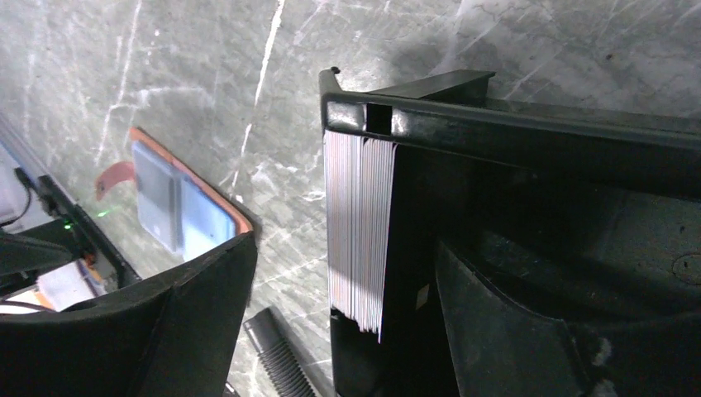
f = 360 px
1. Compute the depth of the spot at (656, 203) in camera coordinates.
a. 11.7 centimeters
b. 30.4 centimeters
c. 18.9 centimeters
a
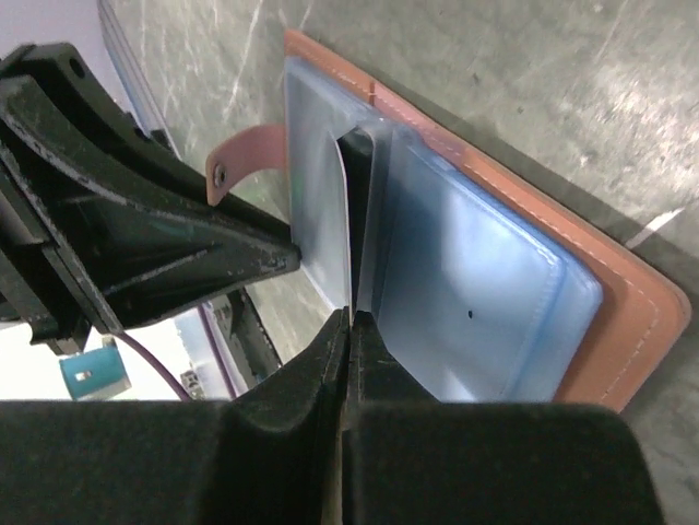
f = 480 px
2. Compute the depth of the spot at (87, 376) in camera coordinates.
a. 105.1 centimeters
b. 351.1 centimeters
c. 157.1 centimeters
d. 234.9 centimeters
d
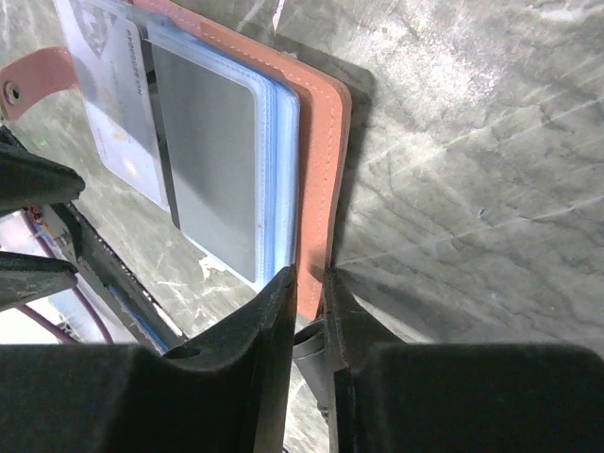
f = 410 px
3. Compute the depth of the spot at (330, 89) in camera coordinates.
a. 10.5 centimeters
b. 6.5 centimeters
a
